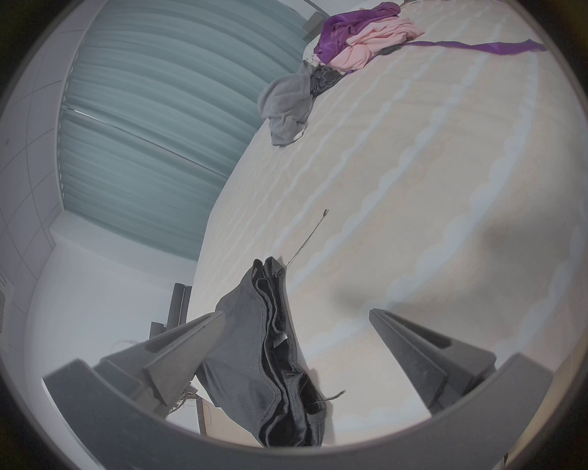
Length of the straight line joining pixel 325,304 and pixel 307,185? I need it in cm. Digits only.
16.9

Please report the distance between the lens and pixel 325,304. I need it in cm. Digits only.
14.2

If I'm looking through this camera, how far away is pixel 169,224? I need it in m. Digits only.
1.766

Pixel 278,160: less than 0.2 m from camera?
No.

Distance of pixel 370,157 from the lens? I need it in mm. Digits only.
154

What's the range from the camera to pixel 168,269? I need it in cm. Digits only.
199.1

